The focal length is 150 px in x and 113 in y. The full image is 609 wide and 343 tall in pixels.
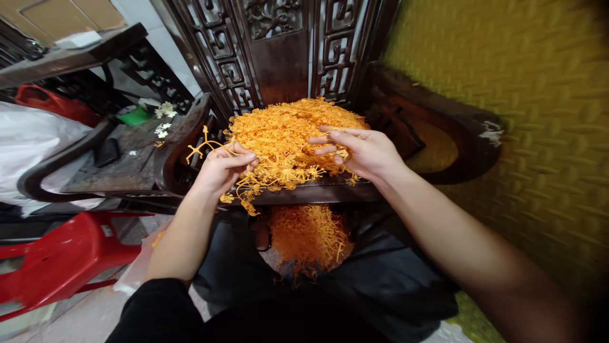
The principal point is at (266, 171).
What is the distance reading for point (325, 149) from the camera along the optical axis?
244 mm

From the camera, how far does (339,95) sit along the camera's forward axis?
1.825 feet

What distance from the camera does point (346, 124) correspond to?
443 millimetres

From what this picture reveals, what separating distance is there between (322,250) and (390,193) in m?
0.348

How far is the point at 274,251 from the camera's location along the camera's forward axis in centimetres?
69.7

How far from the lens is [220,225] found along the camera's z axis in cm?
34.3

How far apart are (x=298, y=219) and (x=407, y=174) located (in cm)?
39.1

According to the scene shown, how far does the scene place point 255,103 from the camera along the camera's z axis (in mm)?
594

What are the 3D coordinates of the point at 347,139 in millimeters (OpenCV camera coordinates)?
(123, -65, 226)

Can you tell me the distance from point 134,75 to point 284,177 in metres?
0.510

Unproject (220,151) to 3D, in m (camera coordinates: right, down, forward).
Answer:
(-0.077, -0.045, 0.246)

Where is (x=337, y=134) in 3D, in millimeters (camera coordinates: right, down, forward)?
(113, -79, 239)

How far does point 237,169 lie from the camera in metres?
0.289

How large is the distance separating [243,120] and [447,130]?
1.544 ft

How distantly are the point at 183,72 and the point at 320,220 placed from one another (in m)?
0.911

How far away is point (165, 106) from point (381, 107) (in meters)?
0.762

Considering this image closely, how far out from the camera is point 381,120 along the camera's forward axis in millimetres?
451

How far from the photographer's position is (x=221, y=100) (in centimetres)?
58.9
